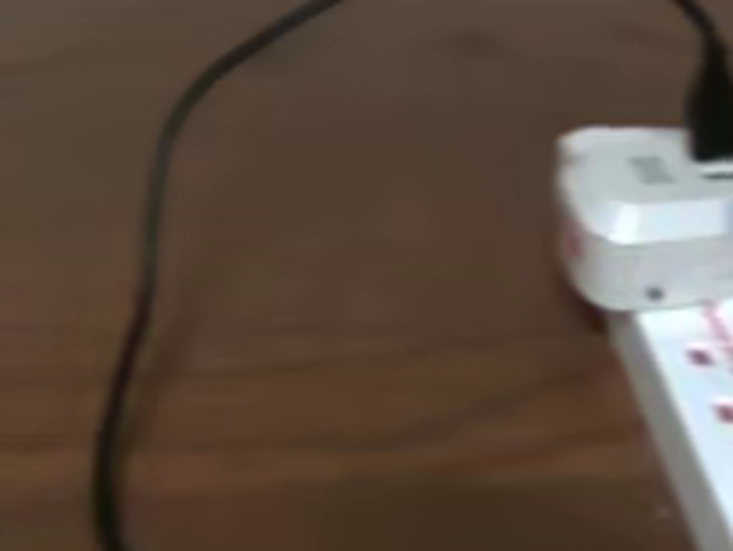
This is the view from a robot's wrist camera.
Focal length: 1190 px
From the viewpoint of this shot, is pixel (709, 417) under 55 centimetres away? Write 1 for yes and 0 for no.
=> 1
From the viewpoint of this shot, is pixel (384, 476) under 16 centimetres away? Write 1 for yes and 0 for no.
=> 0
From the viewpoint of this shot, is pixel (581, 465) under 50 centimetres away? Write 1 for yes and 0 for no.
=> 1
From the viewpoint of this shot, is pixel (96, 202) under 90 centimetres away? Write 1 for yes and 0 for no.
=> 1
